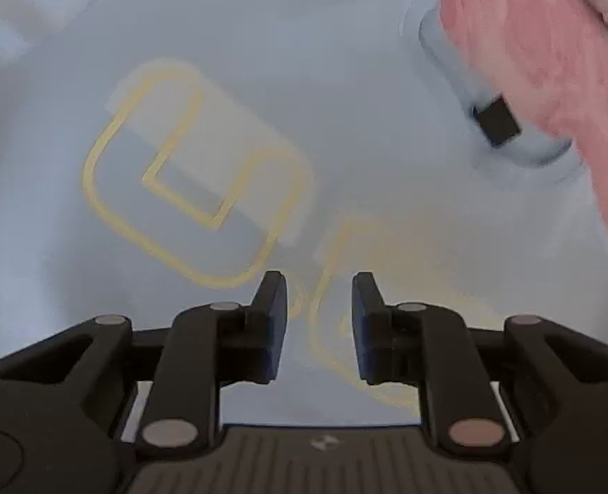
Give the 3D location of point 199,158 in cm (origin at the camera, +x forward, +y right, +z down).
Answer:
(22.0, -4.5, -3.7)

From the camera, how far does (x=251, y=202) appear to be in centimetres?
22.8

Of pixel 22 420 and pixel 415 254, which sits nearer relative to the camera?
pixel 22 420

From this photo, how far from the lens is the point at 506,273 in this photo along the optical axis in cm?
30.4

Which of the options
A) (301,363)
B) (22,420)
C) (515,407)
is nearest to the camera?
(22,420)

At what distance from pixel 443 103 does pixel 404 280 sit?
115 millimetres

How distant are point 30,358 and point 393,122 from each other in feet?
0.768

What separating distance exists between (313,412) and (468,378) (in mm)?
157

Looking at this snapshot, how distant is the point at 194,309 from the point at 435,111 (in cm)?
23.2

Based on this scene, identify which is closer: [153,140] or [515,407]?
[515,407]

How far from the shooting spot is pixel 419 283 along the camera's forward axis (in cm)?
26.7

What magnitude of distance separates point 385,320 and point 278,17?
19.5 centimetres

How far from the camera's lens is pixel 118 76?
205mm

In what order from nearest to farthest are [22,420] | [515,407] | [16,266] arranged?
[22,420] < [515,407] < [16,266]

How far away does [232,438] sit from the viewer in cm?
6.7

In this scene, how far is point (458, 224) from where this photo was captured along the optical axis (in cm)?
28.9

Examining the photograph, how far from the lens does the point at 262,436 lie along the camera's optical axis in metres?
0.068

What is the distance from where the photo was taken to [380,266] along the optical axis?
25.7 centimetres

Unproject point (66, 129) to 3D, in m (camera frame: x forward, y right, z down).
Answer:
(0.192, -0.097, -0.045)

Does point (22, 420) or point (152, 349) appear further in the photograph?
point (152, 349)

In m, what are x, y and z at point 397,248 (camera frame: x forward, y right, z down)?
(0.264, 0.047, 0.001)

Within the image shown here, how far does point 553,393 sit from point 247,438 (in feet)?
0.150

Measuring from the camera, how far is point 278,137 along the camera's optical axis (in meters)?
0.240
